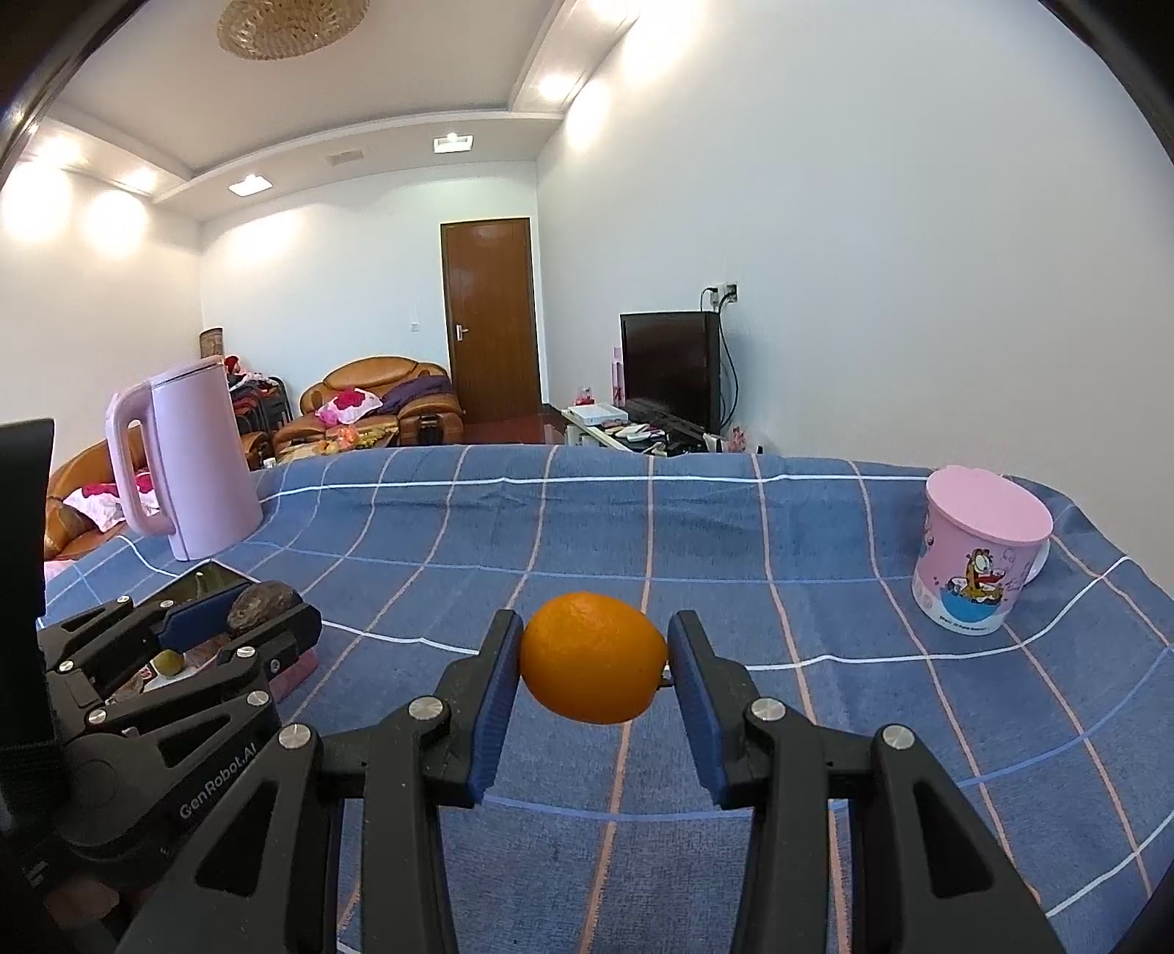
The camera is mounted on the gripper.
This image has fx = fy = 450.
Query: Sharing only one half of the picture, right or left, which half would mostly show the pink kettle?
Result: left
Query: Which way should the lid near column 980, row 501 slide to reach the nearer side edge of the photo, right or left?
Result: right
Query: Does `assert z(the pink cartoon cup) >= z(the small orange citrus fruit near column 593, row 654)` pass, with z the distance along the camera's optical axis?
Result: yes
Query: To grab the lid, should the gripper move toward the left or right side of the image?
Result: right
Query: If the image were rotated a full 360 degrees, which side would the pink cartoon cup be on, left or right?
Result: right
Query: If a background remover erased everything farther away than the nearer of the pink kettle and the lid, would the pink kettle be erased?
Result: yes
